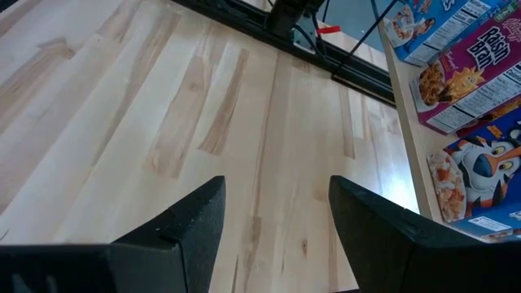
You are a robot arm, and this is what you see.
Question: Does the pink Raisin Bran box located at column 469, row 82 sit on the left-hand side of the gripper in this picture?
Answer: no

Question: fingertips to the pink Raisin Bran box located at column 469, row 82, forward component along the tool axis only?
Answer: 17.2 centimeters

